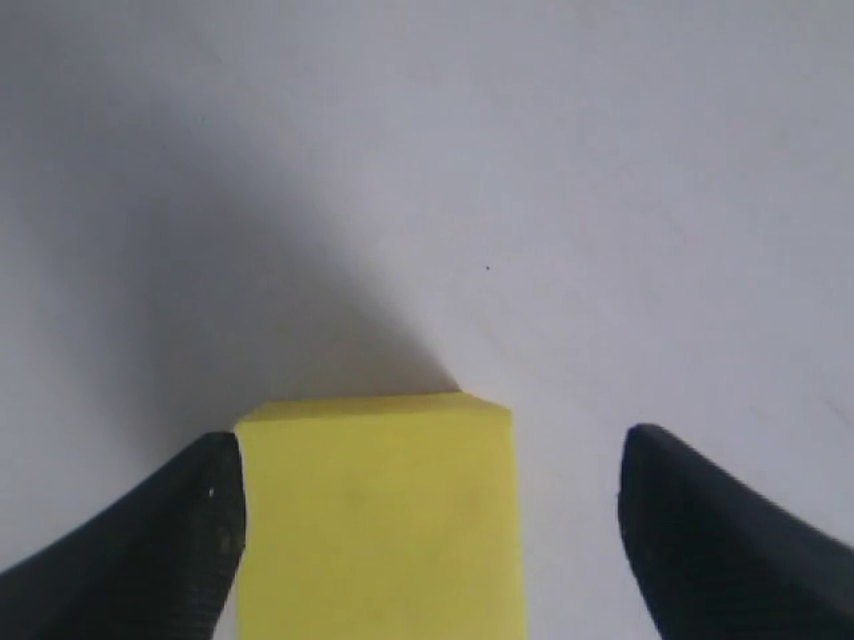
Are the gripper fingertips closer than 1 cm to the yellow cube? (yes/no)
no
